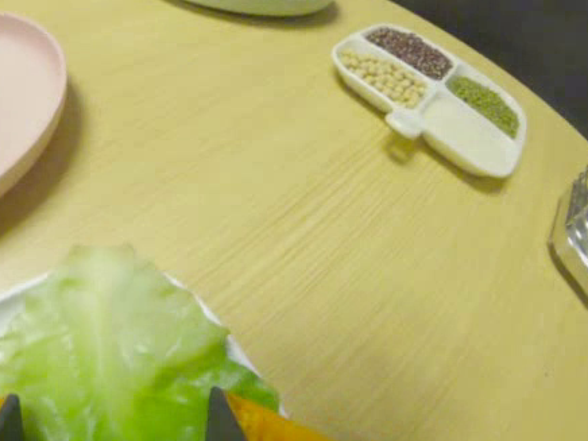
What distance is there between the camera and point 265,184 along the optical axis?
24.2 cm

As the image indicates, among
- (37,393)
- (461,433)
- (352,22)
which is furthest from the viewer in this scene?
(352,22)

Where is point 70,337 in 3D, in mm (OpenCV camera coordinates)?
(-76, 48, 136)

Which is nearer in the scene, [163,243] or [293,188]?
[163,243]

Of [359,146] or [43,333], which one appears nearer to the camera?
[43,333]

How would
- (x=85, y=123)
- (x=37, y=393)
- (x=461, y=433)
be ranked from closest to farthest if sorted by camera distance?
(x=37, y=393) < (x=461, y=433) < (x=85, y=123)

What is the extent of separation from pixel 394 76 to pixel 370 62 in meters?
0.022

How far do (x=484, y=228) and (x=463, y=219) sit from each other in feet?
0.062

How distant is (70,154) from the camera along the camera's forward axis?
0.212 metres

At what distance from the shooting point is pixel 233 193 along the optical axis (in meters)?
0.231

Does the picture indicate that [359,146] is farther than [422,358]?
Yes

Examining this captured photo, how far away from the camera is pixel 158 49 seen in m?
0.292

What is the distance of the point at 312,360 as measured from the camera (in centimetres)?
18.9

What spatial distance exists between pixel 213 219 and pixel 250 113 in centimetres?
9.6

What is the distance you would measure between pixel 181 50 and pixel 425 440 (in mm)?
320

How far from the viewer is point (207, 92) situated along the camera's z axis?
0.905ft

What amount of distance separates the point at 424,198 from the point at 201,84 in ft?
0.547

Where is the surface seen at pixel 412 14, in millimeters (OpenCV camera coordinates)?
(167, -272, 467)

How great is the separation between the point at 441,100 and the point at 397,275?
0.170 meters

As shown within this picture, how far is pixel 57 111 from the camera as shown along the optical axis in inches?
7.18

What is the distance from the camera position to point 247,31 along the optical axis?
337mm

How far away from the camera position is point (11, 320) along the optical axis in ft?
0.453

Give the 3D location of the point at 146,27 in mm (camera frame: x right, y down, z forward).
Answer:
(-104, -178, 308)
